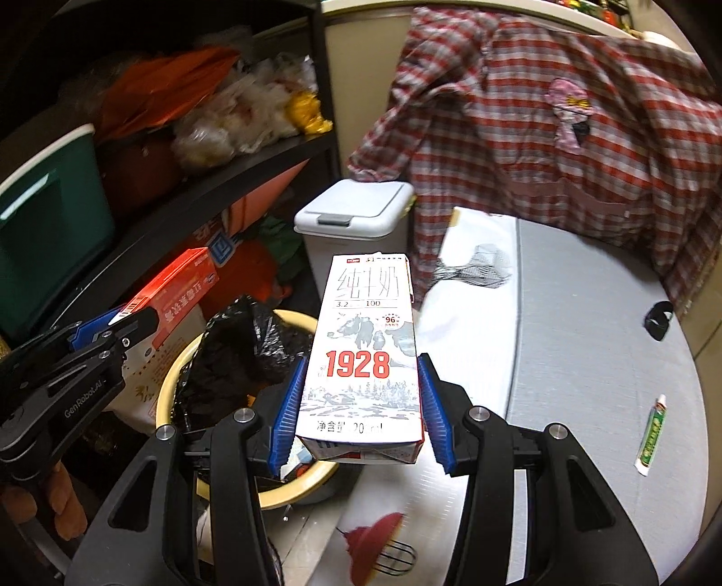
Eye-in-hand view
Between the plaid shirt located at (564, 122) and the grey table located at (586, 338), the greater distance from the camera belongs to the plaid shirt.
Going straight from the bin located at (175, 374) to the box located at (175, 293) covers 22.6 centimeters.
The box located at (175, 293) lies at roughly 17.1 centimeters from the camera.
